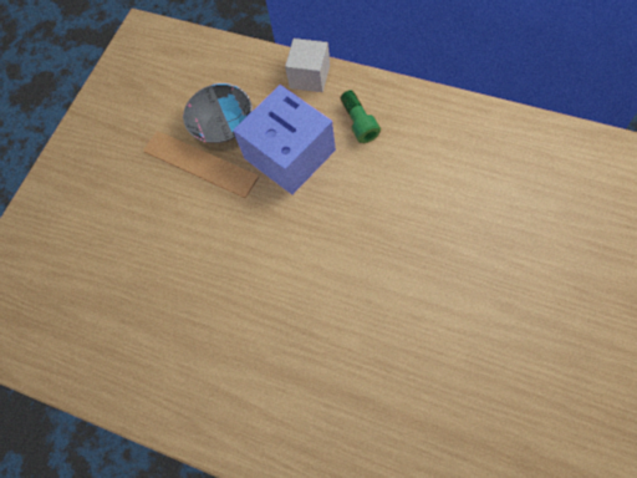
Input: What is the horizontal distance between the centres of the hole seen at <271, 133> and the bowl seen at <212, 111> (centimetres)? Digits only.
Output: 9
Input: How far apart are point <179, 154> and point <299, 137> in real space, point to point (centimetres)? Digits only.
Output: 16
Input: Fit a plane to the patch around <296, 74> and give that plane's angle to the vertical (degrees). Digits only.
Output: 1
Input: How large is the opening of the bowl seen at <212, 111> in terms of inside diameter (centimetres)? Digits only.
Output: 8
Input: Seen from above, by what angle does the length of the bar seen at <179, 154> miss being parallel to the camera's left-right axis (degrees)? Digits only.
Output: 28
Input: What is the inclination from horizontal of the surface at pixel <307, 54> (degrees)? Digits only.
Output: 0
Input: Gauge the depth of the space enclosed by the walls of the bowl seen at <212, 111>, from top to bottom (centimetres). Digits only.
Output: 3
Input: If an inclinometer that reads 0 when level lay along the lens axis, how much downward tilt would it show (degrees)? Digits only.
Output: 66
